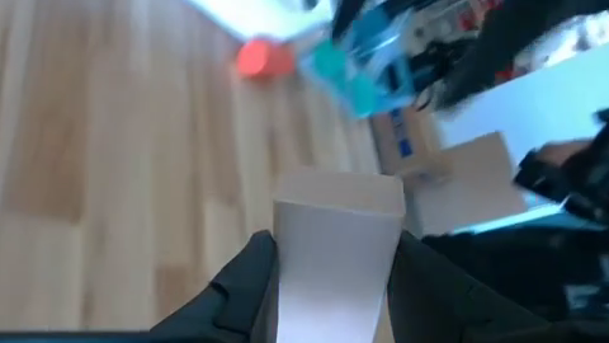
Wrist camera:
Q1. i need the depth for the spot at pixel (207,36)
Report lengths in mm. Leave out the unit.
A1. 361

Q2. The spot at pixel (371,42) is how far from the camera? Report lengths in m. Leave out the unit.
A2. 0.653

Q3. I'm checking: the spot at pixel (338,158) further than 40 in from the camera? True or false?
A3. False

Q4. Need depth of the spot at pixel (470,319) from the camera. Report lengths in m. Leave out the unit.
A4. 0.063

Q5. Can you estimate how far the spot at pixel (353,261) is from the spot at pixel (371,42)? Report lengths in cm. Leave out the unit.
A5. 60.8

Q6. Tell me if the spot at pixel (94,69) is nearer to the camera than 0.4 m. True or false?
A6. True

